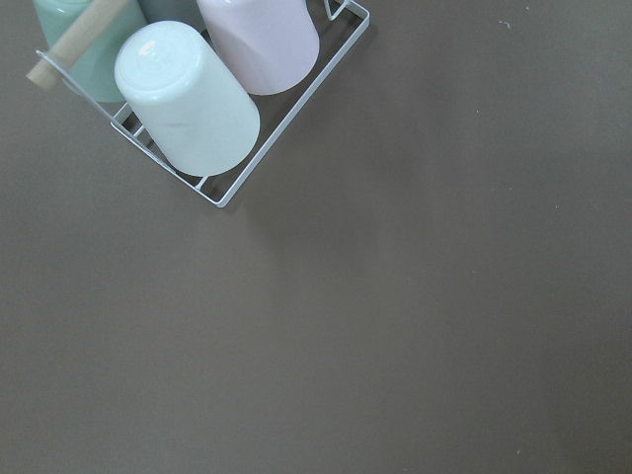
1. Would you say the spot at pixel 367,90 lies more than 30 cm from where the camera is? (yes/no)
yes
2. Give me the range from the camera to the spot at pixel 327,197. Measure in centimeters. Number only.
40.8
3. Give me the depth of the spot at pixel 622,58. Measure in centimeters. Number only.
41.4
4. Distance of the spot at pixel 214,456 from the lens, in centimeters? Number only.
37.7
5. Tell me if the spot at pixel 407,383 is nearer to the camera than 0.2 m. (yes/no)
no
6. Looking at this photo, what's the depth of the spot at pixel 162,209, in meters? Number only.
0.415
